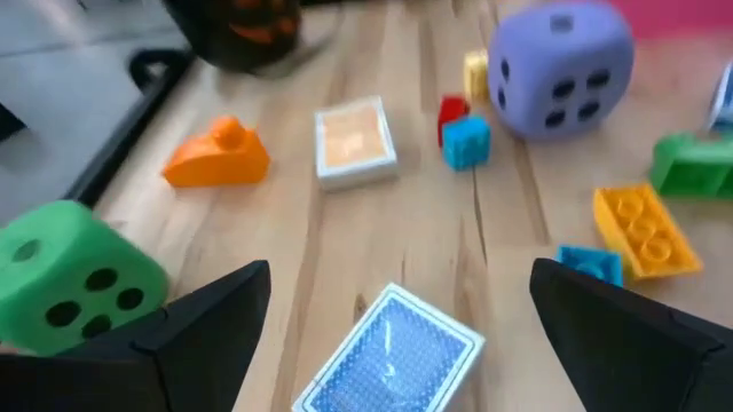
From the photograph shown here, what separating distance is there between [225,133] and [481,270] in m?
0.23

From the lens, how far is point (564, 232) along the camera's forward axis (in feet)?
0.81

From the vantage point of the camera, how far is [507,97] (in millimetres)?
295

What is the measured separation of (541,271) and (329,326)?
0.534 ft

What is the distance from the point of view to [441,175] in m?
0.30

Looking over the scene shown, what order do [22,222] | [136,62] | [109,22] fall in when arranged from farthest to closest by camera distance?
[109,22] > [136,62] > [22,222]

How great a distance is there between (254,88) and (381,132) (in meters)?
0.20

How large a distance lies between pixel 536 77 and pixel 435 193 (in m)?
0.11

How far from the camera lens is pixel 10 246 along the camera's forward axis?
221 millimetres

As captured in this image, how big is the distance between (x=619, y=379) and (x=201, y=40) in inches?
19.19

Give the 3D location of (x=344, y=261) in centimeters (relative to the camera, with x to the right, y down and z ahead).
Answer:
(-1.8, 3.7, 26.5)

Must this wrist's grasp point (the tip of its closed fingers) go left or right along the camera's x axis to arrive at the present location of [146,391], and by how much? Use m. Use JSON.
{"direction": "left", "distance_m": 0.045}

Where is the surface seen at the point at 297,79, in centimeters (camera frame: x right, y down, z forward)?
(-8.4, -15.1, 43.1)

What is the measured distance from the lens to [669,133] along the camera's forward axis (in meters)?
0.28

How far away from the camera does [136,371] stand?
54mm

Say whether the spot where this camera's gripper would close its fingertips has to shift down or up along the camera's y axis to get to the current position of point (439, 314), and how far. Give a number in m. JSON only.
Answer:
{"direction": "down", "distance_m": 0.040}

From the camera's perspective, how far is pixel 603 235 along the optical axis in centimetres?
24.0

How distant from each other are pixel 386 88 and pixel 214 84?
22.4cm

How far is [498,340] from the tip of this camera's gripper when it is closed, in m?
0.13

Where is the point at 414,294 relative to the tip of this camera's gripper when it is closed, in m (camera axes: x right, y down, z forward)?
(0.018, 0.036, 0.130)

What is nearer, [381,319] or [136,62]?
[381,319]

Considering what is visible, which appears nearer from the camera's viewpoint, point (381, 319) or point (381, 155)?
point (381, 319)

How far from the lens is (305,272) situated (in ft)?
0.87

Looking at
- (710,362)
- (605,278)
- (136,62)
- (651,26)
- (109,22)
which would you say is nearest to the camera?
(710,362)

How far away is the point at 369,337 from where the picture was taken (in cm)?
20.8

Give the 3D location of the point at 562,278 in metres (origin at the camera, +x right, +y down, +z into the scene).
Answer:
(0.048, 0.017, 0.092)

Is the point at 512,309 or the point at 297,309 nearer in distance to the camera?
the point at 512,309
